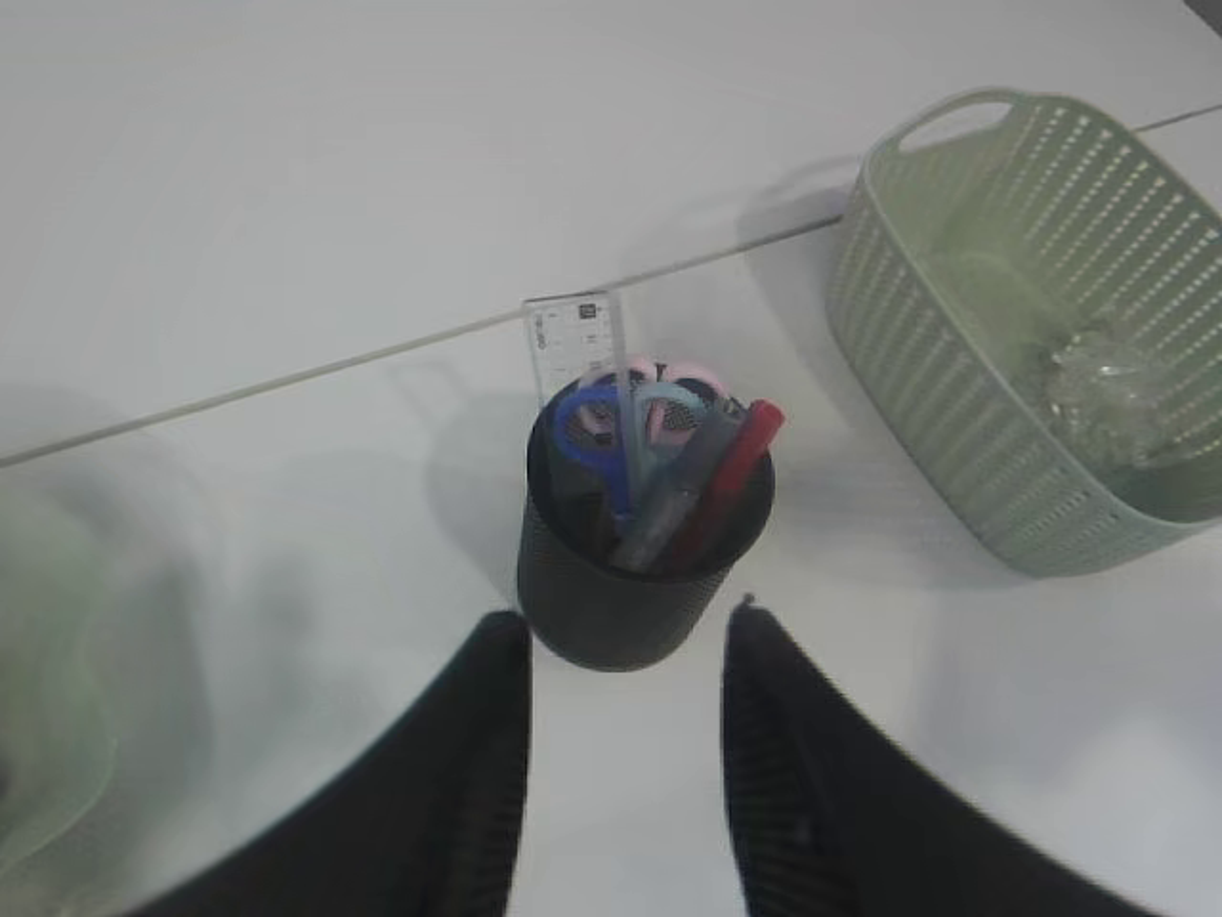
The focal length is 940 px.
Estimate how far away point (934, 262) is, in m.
0.505
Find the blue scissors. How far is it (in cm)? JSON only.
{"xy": [587, 447], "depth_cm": 30.5}
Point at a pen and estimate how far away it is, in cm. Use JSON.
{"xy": [673, 495], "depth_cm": 31.0}
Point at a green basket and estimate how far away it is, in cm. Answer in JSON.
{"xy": [1016, 230], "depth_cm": 49.9}
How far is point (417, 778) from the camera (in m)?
0.080
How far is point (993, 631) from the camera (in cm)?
40.6
